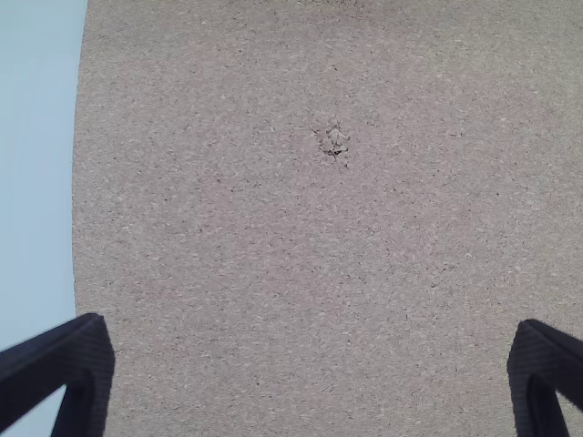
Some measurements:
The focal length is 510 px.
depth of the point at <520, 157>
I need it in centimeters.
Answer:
20.0cm
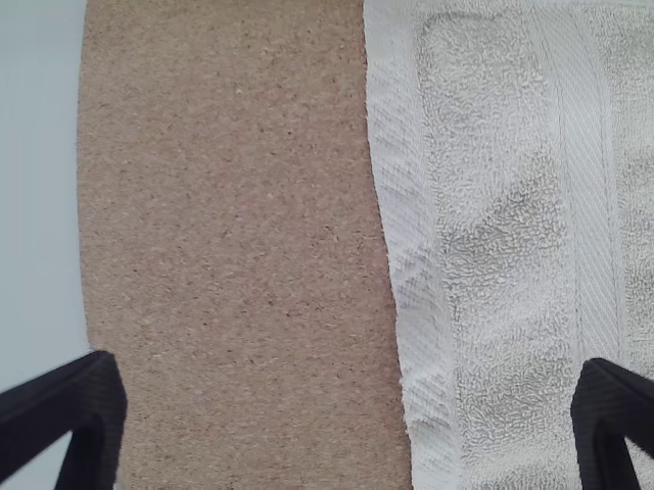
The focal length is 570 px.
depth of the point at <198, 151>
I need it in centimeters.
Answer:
18.6cm
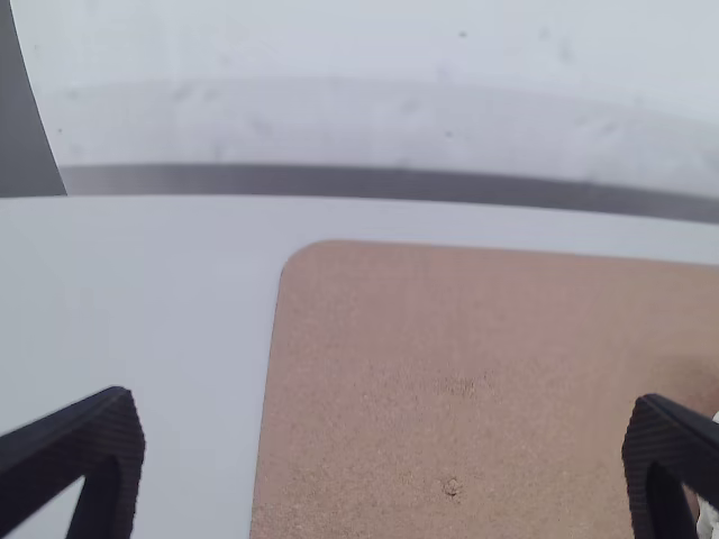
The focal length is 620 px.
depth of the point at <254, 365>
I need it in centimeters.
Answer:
40.3cm
